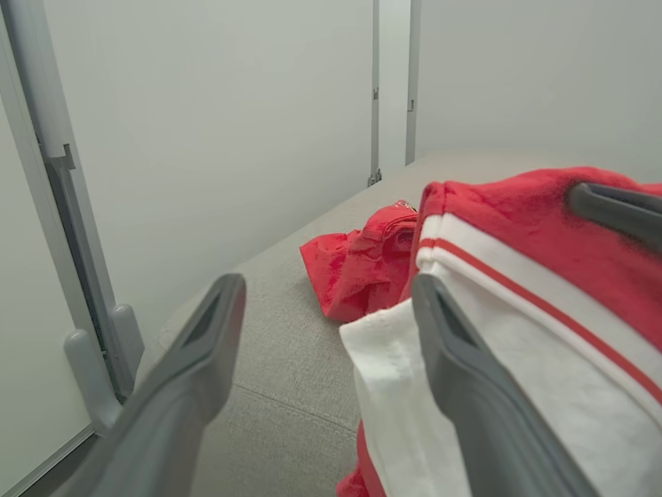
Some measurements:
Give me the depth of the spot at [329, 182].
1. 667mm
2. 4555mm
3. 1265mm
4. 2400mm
3. 1265mm
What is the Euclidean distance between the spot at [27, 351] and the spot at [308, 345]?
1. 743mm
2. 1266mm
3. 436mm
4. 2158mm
3. 436mm
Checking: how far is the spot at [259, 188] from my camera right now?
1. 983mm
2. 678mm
1. 983mm
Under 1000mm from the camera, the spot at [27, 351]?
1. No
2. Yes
2. Yes
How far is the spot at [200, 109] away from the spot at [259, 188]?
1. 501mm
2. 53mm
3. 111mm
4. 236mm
4. 236mm
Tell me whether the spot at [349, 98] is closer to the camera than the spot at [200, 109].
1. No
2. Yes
1. No
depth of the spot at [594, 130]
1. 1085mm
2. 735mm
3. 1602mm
1. 1085mm
